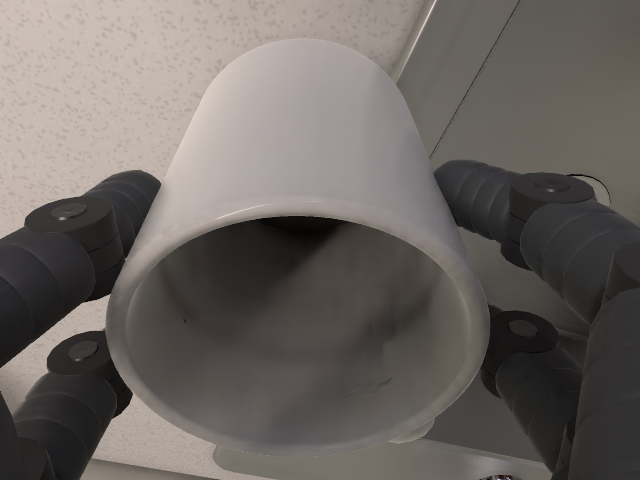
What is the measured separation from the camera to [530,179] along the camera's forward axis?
0.358ft

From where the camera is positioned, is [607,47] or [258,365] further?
[607,47]

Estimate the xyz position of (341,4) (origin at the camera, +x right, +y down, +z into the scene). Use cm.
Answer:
(0.9, -10.1, 22.3)

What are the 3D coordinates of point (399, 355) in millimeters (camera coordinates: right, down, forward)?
(21, 31, 140)

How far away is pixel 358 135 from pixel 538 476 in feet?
1.556

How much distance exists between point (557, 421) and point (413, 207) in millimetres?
51

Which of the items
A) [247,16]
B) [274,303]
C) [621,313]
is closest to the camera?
[621,313]

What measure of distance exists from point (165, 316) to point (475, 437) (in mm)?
401

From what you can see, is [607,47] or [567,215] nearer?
[567,215]

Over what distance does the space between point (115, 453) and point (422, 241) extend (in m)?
0.439

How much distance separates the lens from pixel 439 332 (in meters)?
0.128

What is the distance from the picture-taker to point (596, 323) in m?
0.074

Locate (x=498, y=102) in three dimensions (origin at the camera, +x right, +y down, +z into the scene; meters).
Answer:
(0.149, -0.114, 0.431)

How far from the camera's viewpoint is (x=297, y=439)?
13.4 centimetres

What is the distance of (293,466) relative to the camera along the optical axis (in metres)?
0.454

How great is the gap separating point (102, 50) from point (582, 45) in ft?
1.159

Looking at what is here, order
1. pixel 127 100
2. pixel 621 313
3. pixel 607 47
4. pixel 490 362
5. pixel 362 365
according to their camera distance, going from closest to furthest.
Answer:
pixel 621 313
pixel 490 362
pixel 362 365
pixel 127 100
pixel 607 47

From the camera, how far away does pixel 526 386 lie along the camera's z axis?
0.110 meters

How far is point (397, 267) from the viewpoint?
16.1 centimetres

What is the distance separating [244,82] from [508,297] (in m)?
0.504

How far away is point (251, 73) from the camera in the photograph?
0.139 metres

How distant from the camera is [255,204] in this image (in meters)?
0.085
